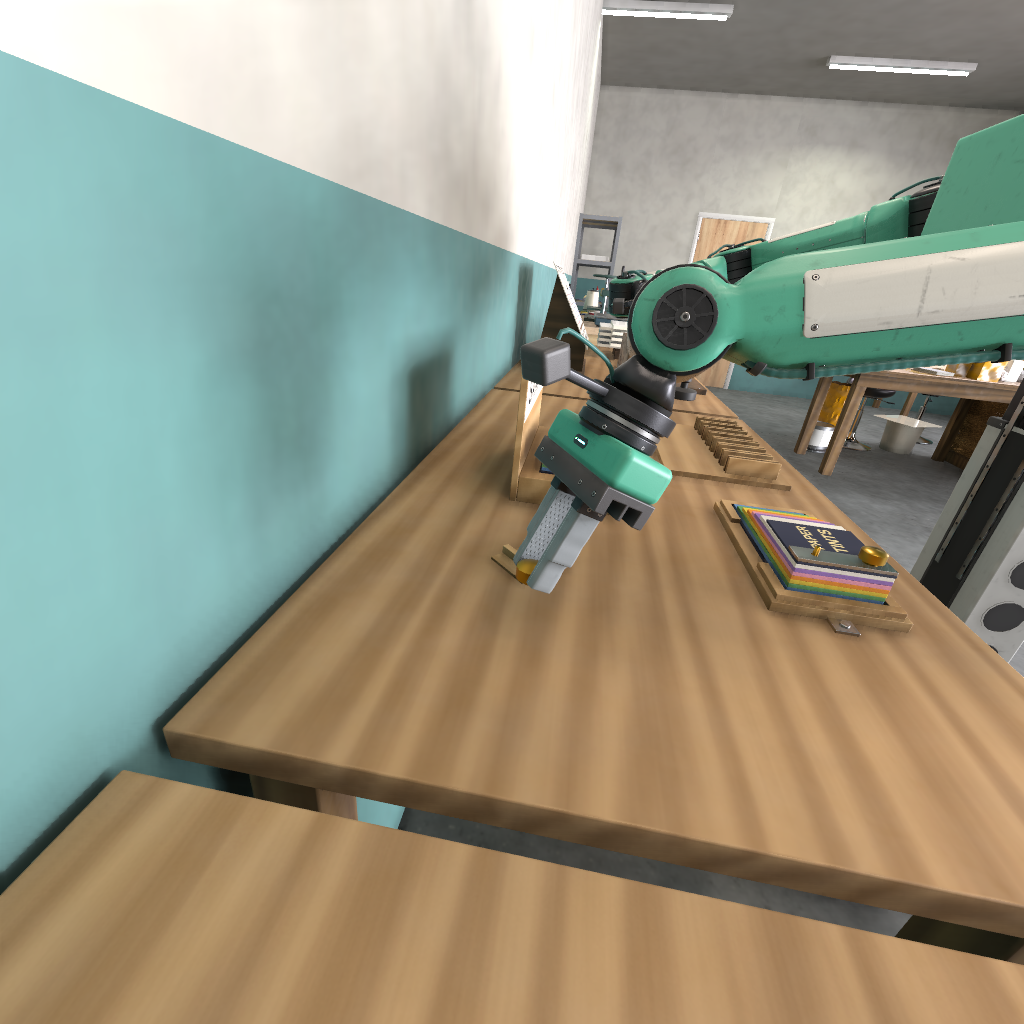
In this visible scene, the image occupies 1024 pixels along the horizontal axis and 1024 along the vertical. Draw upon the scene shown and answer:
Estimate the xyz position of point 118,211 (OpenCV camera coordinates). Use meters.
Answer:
(-0.209, -0.160, 0.259)

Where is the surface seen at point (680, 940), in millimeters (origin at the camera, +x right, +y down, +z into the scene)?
(86, 218, 248)

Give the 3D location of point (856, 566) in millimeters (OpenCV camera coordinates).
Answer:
(360, 57, 509)

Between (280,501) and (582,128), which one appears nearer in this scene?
(280,501)

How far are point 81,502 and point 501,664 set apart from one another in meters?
0.30

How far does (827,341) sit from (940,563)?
988mm

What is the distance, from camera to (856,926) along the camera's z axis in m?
1.00

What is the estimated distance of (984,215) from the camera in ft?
2.43

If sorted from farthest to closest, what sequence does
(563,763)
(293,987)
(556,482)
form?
(556,482), (563,763), (293,987)

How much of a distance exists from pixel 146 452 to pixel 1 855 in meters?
0.22

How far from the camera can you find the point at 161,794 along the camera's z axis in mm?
290

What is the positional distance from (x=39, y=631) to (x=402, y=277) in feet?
1.84

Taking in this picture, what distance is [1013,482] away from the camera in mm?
856

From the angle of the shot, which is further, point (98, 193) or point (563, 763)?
point (563, 763)

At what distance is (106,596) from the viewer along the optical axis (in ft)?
0.94

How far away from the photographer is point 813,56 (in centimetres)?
448.3

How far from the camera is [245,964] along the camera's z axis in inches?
8.85

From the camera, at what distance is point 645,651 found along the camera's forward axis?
0.44 metres

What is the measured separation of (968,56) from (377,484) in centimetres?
670.6

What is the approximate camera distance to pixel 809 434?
13.336ft

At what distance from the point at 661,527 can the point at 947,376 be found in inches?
149.67

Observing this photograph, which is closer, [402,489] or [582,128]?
[402,489]

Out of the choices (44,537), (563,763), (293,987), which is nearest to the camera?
(293,987)
